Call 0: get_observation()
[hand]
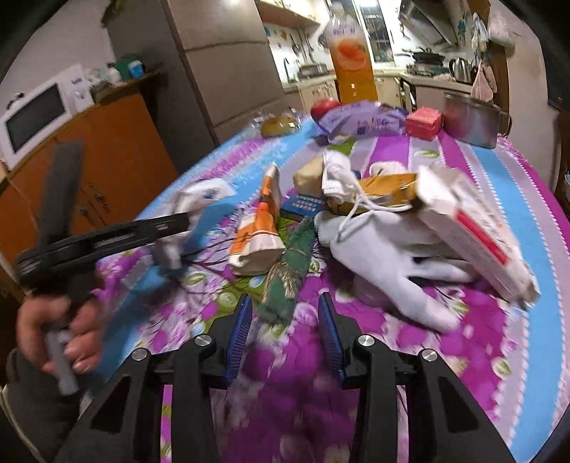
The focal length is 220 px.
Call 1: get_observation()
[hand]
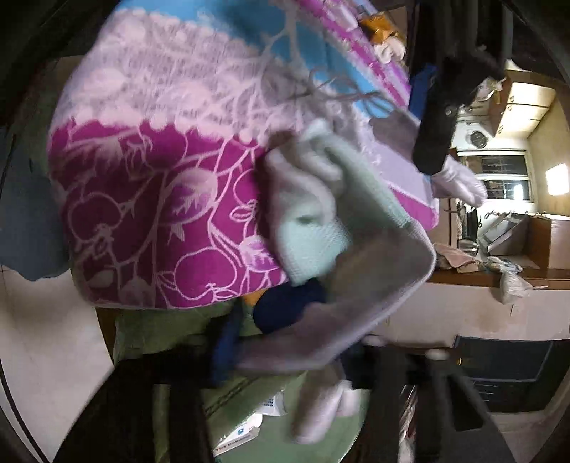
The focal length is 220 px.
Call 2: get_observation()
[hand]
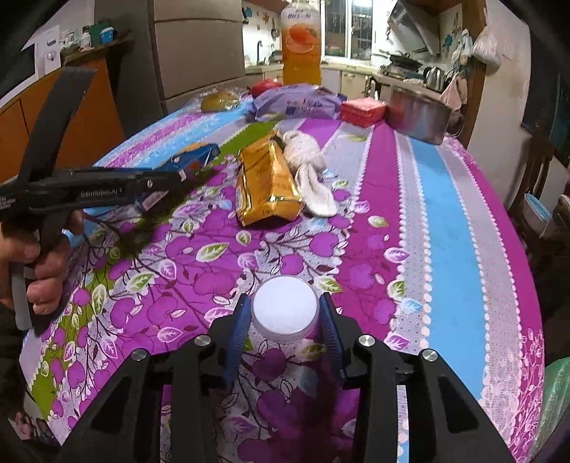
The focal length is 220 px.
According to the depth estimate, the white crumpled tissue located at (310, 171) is 19.6 centimeters from the camera.
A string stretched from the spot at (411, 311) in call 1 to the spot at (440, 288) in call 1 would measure 25.9 centimeters.
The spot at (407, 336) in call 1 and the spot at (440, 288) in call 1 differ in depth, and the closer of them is the spot at (440, 288) in call 1.
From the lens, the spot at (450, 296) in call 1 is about 102.7 centimeters away.
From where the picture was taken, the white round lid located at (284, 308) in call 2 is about 11.5 centimeters away.
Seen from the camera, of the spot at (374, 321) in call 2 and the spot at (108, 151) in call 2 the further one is the spot at (108, 151) in call 2.
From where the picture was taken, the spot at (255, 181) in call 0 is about 34.2 centimeters away.
